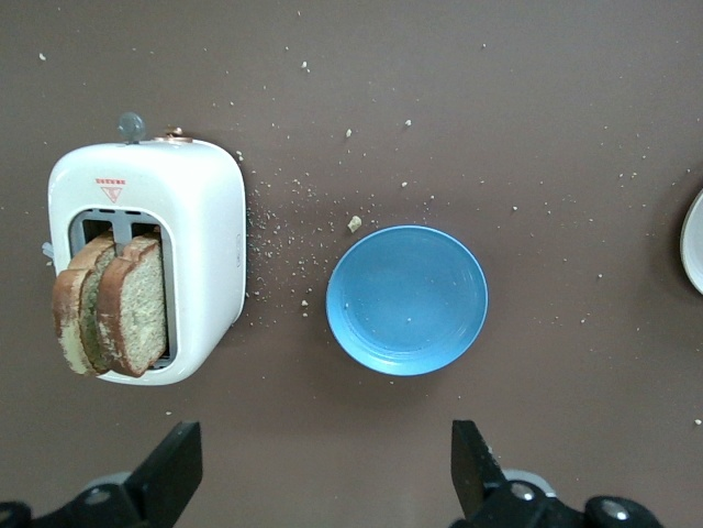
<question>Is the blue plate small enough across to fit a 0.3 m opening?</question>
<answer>Yes</answer>
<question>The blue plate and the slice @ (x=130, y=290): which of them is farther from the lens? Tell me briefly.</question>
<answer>The blue plate.</answer>
